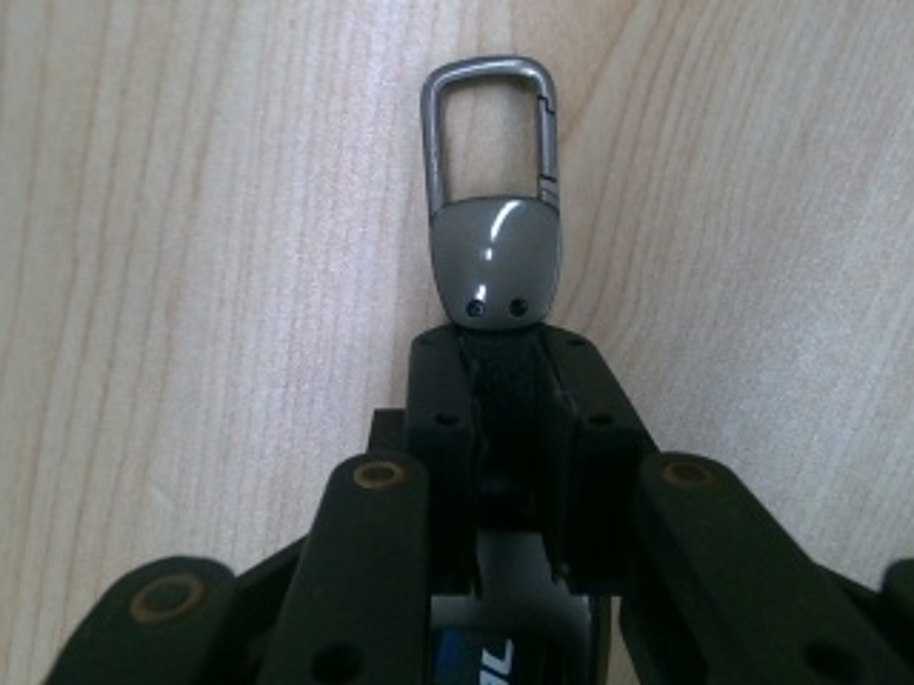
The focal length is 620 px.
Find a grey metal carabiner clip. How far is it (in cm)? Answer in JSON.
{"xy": [495, 235], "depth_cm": 8.3}
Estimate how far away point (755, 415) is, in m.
0.110
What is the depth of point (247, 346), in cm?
11.3
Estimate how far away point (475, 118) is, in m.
0.103
